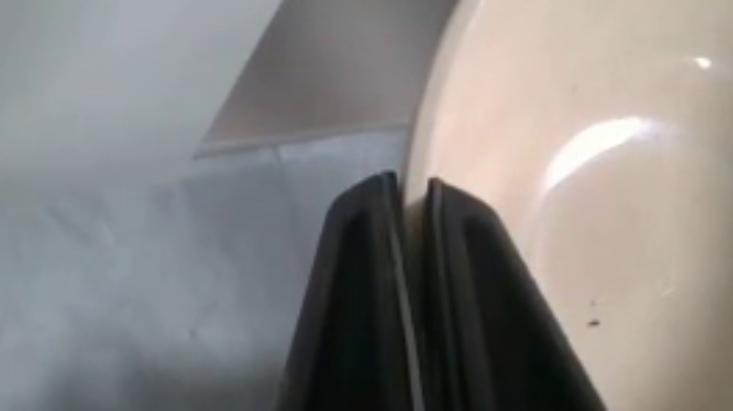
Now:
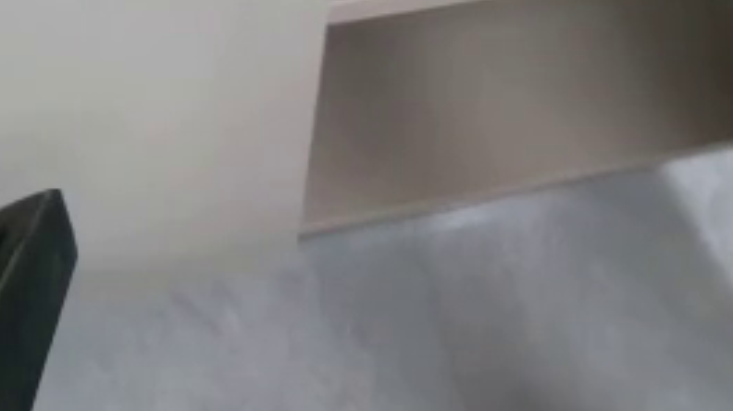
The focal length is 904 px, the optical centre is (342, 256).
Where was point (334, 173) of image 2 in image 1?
[237, 100]
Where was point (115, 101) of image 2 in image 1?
[97, 24]
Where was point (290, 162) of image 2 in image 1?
[216, 89]
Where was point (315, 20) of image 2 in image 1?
out of view
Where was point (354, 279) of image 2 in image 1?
[220, 198]
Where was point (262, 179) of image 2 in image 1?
[187, 102]
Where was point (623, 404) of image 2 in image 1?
hidden
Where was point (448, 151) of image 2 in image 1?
[336, 88]
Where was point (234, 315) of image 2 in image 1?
[108, 227]
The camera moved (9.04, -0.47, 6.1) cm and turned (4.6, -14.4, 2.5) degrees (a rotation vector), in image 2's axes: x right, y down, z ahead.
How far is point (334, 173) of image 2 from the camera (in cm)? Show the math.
Match in image 1: (237, 100)
Lens distortion: small
With the camera's turn undone = (237, 100) rotated by (-4.6, 14.4, -2.5) degrees = (460, 174)
Shift in x = 460 - 334 = 126 px
Pixels from centre = 460 - 342 = 118 px
Depth = (focal length · move right - pixels from centre · move ahead) / shift = (904 · 9.04 - 118 · 6.1) / 126 = (8172.16 - 719.8) / 126 = 7452.36 / 126 = 59.1 cm
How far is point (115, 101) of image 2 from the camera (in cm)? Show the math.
Match in image 1: (97, 24)
Lens distortion: small
With the camera's turn undone = (97, 24) rotated by (-4.6, 14.4, -2.5) degrees = (324, 113)
Shift in x = 324 - 115 = 209 px
Pixels from centre = 324 - 342 = -18 px
Depth = (focal length · move right - pixels from centre · move ahead) / shift = (904 · 9.04 - (-18) · 6.1) / 209 = (8172.16 - (-109.8)) / 209 = 8281.96 / 209 = 39.6 cm
